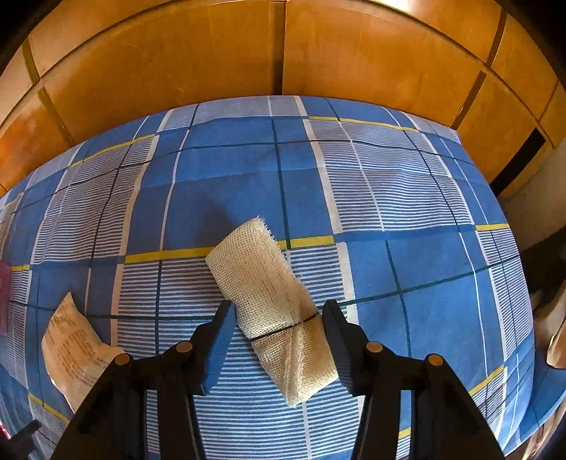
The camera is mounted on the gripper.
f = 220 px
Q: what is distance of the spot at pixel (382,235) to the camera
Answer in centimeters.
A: 16.1cm
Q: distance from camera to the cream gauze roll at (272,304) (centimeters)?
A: 11.2cm
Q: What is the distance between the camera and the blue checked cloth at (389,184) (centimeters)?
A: 18.4cm
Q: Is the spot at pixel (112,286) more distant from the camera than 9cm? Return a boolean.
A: true
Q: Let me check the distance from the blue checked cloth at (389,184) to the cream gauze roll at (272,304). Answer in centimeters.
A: 15.9cm
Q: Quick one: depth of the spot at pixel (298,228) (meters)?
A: 0.162m
